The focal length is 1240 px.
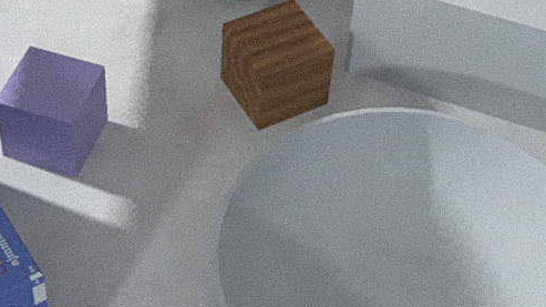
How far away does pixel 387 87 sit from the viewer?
0.713 metres

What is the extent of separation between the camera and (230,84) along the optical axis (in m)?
0.697

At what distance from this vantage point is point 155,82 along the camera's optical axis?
2.311 feet

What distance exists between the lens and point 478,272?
627mm

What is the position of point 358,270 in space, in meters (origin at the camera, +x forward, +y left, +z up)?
(0.624, -0.043, -0.059)

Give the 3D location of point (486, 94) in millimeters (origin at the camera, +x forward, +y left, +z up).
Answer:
(692, -118, 33)

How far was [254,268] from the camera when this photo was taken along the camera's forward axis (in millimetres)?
600

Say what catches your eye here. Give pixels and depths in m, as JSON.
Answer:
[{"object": "block", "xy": [276, 63], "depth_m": 0.657}, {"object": "bowl", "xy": [413, 264], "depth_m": 0.629}, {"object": "cube", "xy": [52, 111], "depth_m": 0.628}]

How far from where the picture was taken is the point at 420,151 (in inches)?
25.25

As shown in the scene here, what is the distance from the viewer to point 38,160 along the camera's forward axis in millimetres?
656

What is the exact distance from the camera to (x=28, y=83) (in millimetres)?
639
